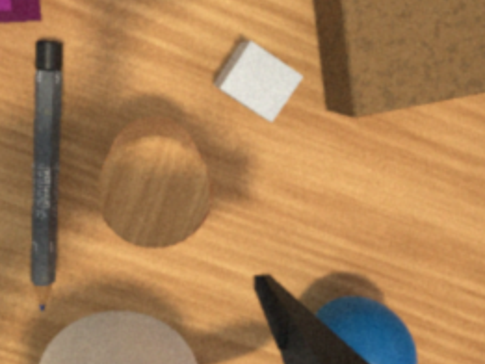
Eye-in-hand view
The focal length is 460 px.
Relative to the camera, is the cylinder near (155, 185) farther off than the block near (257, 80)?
No
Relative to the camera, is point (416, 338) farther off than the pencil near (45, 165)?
Yes
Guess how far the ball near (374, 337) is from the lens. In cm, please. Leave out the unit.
19.2
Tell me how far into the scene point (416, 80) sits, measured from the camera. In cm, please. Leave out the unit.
17.7
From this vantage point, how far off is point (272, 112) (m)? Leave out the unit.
0.178
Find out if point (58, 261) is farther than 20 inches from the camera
No
